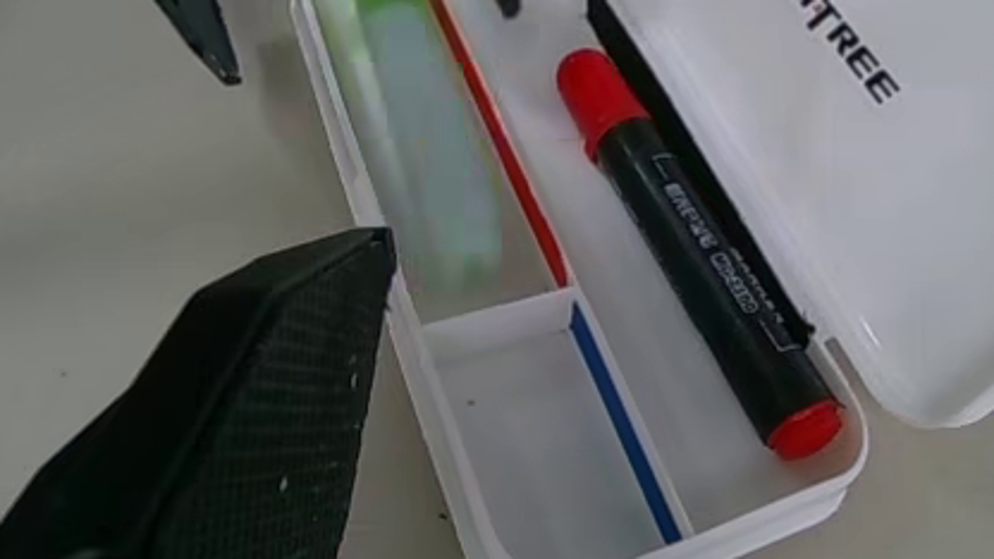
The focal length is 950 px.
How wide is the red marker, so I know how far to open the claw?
I'd estimate 0.7 in.
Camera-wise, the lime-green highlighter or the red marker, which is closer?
Looks like the red marker.
